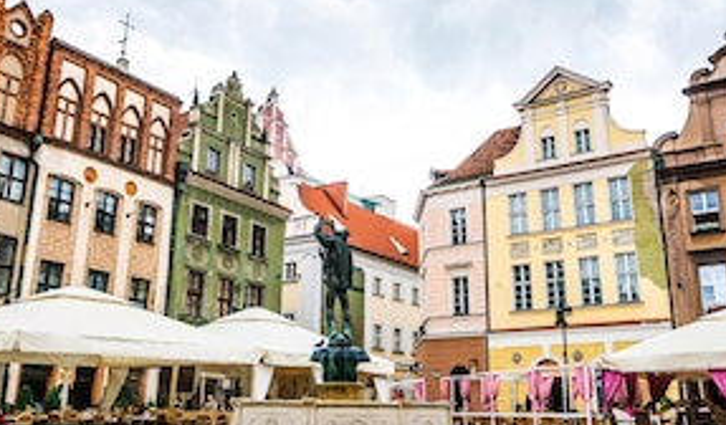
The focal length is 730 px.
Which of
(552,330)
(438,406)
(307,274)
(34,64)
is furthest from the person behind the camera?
(307,274)

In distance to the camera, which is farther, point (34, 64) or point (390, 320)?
point (390, 320)

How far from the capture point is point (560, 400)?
1113 inches

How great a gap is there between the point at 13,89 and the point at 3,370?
8.84 meters

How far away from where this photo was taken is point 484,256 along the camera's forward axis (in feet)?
104

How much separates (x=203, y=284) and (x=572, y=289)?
47.5ft

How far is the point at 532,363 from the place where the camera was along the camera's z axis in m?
29.3

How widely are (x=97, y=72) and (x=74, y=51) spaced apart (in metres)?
1.02

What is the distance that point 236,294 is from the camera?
2971 cm

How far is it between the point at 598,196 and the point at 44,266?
20.6 meters

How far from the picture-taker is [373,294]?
43994 millimetres

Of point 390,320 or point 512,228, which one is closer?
point 512,228

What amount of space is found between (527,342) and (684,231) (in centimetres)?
739

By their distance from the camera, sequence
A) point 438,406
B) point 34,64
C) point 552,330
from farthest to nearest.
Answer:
point 552,330
point 34,64
point 438,406

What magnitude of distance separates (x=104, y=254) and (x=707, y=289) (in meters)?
21.4

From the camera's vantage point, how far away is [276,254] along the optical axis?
1257 inches

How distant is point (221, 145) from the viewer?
3044 centimetres

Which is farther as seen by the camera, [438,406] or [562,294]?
[562,294]

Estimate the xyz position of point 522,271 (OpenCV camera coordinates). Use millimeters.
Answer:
(6673, 2463, 30639)

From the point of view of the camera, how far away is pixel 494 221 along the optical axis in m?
31.8

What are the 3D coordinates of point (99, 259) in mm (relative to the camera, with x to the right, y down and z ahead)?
(-8860, 1567, 25012)

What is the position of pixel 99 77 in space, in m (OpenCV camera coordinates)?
(-9.32, -4.82, 26.09)

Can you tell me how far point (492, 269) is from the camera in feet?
103
